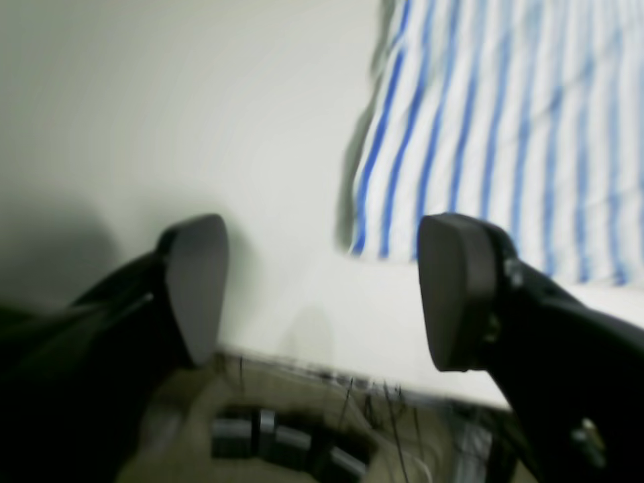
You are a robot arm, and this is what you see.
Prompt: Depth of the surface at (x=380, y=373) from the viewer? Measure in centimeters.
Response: 18.9 cm

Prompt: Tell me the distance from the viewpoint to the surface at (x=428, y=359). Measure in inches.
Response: 7.4 in

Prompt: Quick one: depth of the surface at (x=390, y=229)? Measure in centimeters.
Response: 20.4 cm

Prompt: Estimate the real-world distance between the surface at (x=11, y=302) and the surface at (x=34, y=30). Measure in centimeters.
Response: 18.5 cm

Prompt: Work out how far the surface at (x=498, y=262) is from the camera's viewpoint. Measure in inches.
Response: 2.9 in

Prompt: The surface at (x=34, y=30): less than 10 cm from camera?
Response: no

